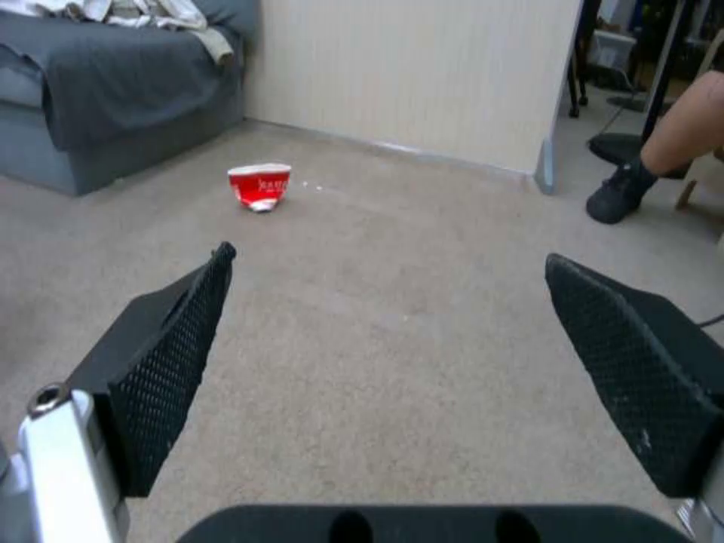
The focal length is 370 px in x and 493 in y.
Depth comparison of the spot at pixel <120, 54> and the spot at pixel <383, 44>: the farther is the spot at pixel <383, 44>.
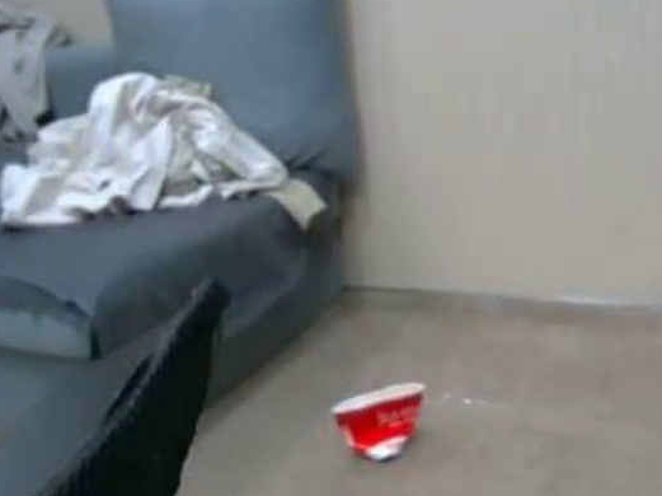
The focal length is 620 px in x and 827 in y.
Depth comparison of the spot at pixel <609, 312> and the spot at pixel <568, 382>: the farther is the spot at pixel <609, 312>.
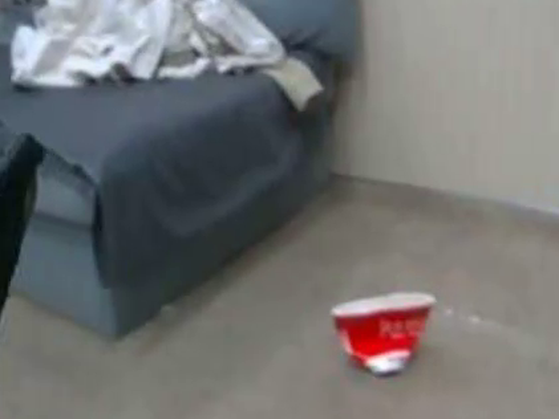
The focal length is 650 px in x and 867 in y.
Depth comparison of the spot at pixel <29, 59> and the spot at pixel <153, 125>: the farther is the spot at pixel <29, 59>.
